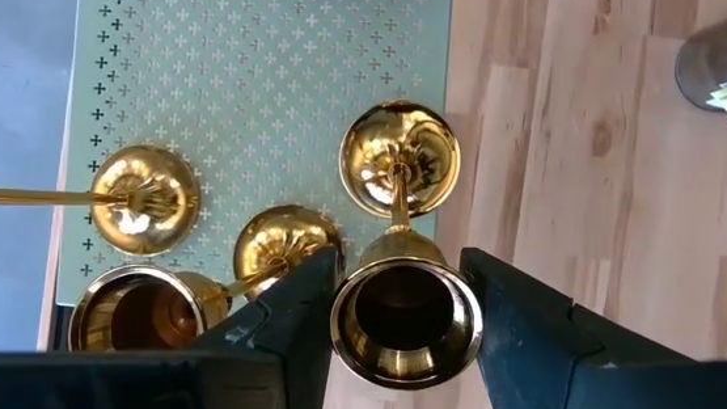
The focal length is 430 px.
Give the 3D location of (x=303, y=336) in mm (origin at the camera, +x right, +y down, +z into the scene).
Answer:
(-9, 20, 66)

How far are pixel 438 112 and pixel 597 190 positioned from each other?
0.756ft

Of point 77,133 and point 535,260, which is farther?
point 535,260

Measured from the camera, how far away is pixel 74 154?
0.26 m

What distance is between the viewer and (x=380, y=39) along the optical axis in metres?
0.25

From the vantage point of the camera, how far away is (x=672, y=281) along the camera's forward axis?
0.39 metres

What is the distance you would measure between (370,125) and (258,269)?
0.10m

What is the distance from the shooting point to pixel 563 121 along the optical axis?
15.56 inches

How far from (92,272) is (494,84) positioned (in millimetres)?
358

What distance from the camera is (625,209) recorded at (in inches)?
15.42

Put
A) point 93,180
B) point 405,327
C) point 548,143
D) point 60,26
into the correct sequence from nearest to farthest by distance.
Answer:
point 405,327 < point 93,180 < point 548,143 < point 60,26

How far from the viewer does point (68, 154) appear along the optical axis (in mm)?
258

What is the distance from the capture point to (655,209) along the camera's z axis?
1.280ft

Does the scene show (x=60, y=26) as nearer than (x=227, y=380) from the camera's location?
No

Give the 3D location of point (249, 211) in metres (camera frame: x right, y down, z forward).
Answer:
(-0.069, 0.004, 0.256)

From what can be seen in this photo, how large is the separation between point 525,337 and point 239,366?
51 millimetres

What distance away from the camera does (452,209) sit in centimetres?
40.1

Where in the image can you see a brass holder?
[401, 226]
